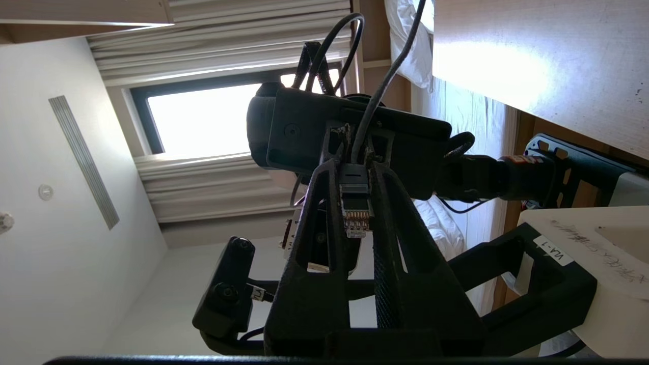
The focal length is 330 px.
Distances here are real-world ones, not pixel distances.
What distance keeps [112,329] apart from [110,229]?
1.997ft

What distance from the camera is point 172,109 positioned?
2359mm

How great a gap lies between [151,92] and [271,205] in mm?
1182

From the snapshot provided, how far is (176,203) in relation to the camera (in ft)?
8.488

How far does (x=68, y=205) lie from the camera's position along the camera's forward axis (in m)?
1.743

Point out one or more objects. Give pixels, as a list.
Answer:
- ethernet cable (354,202)

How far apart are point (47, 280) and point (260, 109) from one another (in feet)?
6.478

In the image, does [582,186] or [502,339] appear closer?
[502,339]

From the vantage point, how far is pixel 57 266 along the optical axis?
1.658 m

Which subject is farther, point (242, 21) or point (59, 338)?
point (242, 21)

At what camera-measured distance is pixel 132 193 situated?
228.9 centimetres

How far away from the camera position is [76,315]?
68.78 inches

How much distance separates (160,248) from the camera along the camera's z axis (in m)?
2.584

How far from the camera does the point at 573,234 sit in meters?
0.289

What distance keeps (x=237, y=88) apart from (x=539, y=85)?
6.745 ft

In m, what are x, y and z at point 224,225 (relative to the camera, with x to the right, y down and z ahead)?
(-0.827, 0.357, 2.741)

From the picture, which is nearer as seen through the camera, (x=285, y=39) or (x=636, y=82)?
(x=636, y=82)

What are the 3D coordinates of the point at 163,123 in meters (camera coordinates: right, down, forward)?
(-1.166, -0.424, 2.396)
